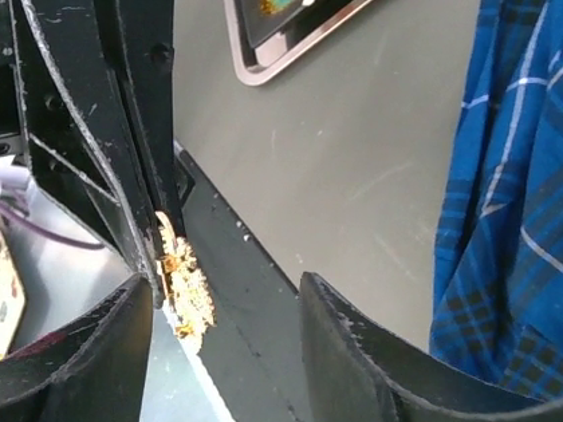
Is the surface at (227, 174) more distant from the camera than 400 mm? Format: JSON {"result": true}
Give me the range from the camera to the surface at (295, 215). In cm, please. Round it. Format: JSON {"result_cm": 41}
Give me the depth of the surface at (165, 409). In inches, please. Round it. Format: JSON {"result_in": 19}
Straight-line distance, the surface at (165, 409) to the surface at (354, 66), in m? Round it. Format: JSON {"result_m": 0.35}
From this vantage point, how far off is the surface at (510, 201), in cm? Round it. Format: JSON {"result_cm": 27}
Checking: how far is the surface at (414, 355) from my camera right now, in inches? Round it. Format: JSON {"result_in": 4}
